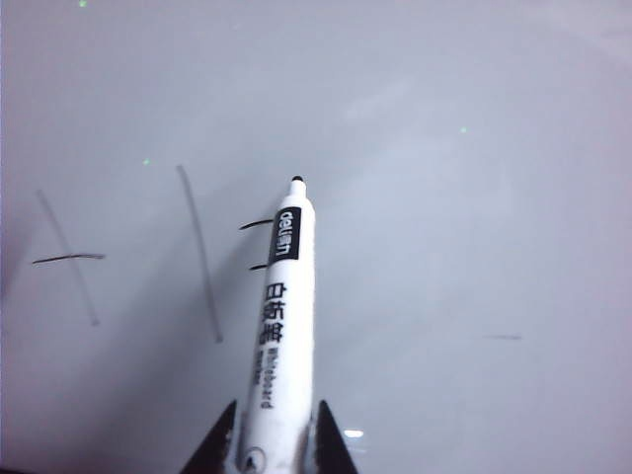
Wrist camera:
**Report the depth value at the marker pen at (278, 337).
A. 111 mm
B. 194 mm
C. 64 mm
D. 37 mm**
A

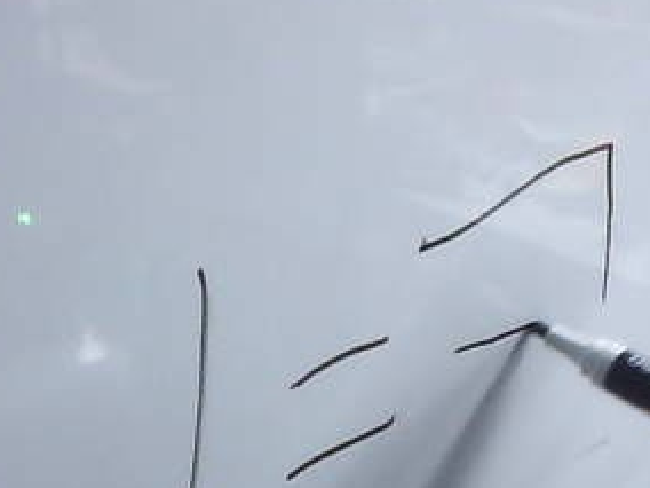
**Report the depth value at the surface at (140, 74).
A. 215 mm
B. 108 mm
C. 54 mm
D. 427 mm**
A

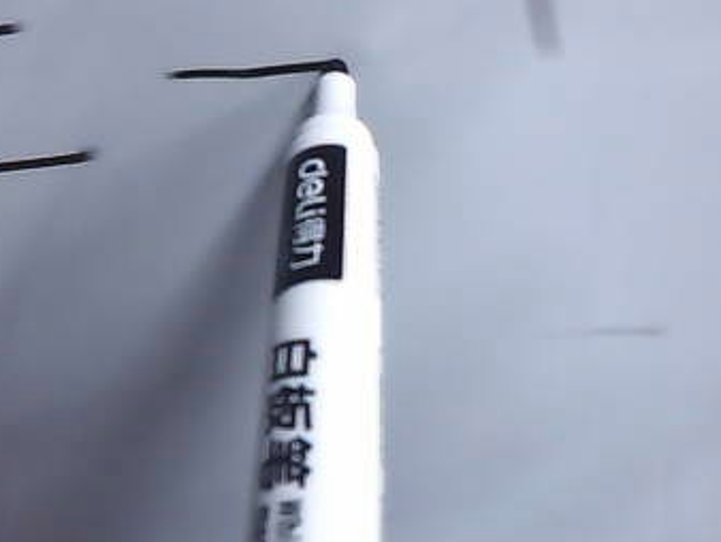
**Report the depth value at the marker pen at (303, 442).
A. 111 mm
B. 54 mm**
A

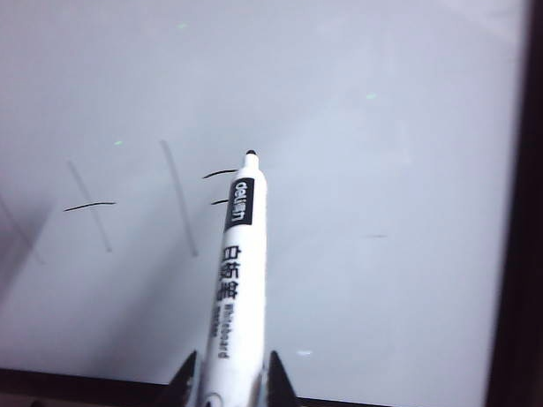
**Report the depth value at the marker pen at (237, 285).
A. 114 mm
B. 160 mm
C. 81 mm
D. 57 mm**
A

